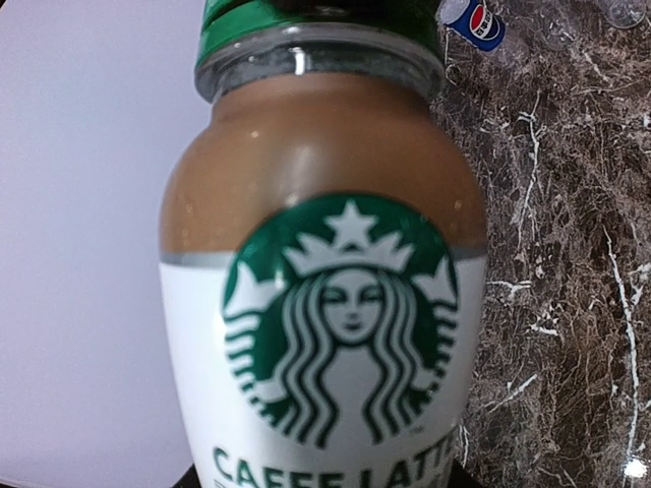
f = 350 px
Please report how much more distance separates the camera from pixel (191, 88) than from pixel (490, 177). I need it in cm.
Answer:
roughly 14.7 centimetres
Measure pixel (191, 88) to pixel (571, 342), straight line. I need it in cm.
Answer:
roughly 73.1 centimetres
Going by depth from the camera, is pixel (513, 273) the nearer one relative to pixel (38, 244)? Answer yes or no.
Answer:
yes
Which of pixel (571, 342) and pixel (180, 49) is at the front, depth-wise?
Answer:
pixel (571, 342)
